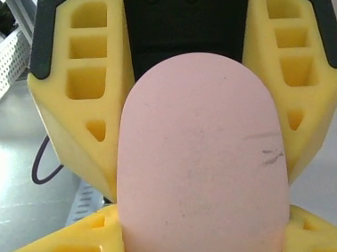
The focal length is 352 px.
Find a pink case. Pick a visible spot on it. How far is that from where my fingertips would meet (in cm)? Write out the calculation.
Where the fingertips would meet: pixel (206, 227), depth ≈ 9.4 cm
Pink case: pixel (203, 173), depth ≈ 7.8 cm
Ahead = object depth − fingertip depth = 7.8 − 9.4 = -1.6 cm
Right of the fingertips ≈ -0.1 cm
Down from the fingertips ≈ -1.8 cm
Distance = √(ahead² + right² + down²) = √((-1.6)² + (-0.1)² + (-1.8)²) = 2.4 cm
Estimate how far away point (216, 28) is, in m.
0.143
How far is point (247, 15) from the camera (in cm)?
11.7
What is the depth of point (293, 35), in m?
0.106
